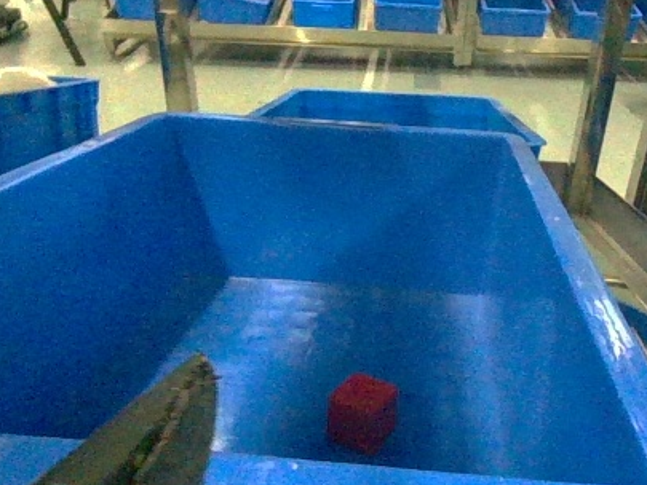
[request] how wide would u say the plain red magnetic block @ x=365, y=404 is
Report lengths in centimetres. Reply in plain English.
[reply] The real width of the plain red magnetic block @ x=365, y=404 is roughly 4.8cm.
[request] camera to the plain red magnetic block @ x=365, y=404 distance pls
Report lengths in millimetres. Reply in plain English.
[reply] The plain red magnetic block @ x=365, y=404 appears at a camera distance of 417mm.
